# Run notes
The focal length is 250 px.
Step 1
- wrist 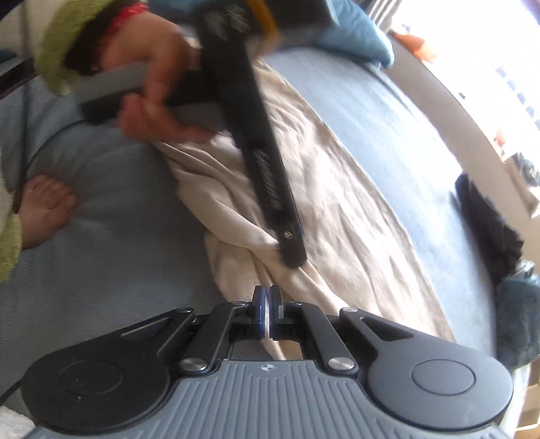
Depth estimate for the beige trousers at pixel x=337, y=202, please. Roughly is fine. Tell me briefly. About 25 centimeters from the camera.
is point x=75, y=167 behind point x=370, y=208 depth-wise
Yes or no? No
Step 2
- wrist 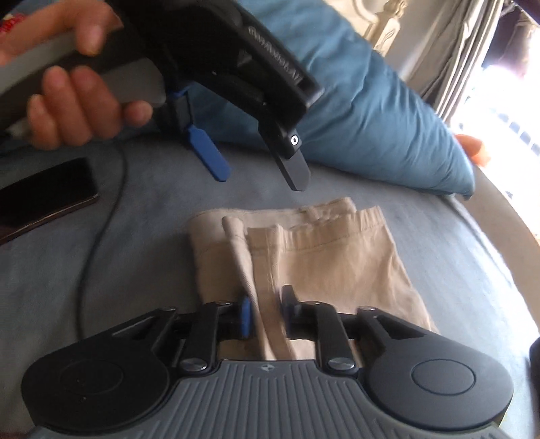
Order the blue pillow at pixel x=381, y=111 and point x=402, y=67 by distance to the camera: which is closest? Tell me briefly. the blue pillow at pixel x=381, y=111
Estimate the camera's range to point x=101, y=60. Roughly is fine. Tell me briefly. 8 centimeters, roughly.
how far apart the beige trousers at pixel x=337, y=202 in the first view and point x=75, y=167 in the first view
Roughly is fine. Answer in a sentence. My estimate is 26 centimeters.
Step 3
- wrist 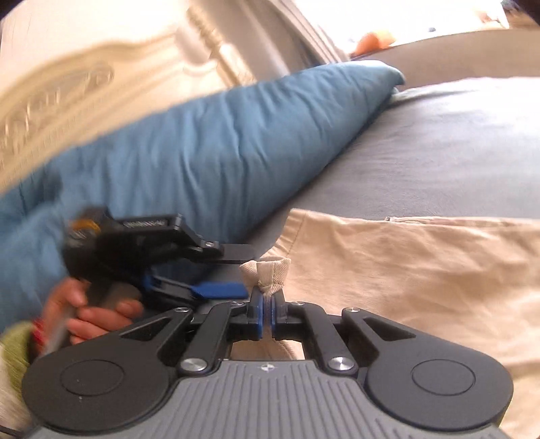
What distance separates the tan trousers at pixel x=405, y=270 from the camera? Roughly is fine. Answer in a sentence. It's about 18 centimeters away.
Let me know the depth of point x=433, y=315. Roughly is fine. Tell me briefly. Depth: 15 centimeters.
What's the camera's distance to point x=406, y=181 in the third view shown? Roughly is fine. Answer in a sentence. It's roughly 31 centimeters from the lens.
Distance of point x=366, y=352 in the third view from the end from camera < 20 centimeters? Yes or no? Yes
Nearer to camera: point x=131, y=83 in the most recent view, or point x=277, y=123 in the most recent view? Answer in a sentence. That would be point x=277, y=123 in the most recent view.
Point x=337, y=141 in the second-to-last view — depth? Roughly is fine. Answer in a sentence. It's roughly 32 centimeters from the lens.
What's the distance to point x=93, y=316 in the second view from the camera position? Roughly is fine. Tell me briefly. 13 centimeters from the camera.
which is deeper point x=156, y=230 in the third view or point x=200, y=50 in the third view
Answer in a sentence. My answer is point x=200, y=50 in the third view.
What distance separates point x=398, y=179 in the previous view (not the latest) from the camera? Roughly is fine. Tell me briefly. About 43 centimeters from the camera.
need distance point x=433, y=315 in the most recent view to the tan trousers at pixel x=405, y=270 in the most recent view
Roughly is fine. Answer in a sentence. The distance is about 5 centimeters.
